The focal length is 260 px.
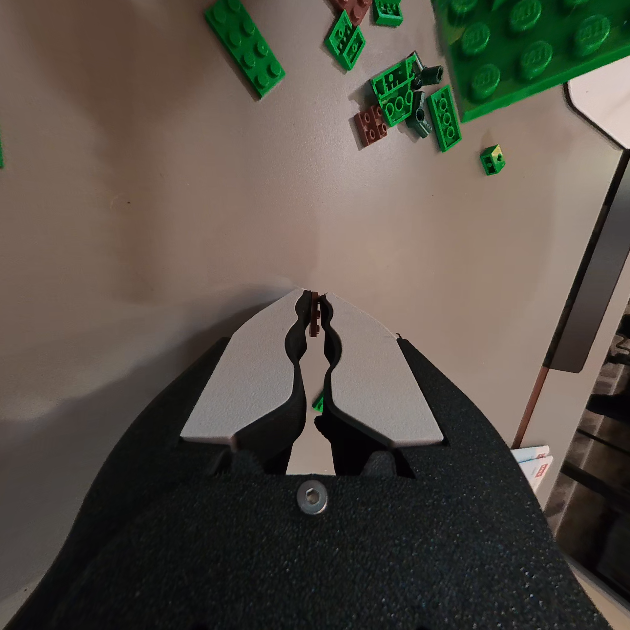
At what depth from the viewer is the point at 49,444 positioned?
11.4cm

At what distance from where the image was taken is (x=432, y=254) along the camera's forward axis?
18.9 cm

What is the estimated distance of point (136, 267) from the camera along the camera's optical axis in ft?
0.375

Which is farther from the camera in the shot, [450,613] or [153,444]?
[153,444]

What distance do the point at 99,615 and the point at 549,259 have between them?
353mm

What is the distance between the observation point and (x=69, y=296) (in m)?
0.106

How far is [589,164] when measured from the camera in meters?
0.251

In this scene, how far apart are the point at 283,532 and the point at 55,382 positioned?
0.123 meters

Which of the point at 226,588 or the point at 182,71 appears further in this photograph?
the point at 182,71

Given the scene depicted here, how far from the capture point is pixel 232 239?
12.9cm

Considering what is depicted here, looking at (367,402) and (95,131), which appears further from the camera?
(95,131)

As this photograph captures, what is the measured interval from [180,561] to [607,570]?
4385 mm

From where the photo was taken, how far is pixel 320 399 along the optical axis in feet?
0.565

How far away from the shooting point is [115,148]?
0.103 meters

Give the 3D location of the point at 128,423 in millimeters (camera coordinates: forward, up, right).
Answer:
(126, -52, -89)

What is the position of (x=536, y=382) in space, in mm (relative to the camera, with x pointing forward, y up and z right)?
(306, -78, 257)

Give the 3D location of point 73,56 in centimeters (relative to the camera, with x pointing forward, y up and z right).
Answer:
(9.3, 9.1, -8.4)

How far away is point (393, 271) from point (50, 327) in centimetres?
17.7

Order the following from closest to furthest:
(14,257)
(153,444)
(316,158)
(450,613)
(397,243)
1. (450,613)
2. (153,444)
3. (14,257)
4. (316,158)
5. (397,243)

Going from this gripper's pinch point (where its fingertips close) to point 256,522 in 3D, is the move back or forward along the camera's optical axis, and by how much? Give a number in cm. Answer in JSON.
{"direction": "back", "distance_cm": 9.7}

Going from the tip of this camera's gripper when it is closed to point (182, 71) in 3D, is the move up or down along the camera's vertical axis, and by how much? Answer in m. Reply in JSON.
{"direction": "up", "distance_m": 0.088}

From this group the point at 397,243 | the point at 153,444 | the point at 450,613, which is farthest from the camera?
the point at 397,243

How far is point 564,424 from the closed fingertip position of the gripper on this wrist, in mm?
448

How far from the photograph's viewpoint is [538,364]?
296 millimetres

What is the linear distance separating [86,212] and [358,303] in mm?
139

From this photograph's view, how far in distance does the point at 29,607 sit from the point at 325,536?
1.81 inches

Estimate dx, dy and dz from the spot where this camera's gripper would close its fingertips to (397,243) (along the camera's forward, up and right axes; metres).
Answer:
(0.030, 0.037, 0.054)
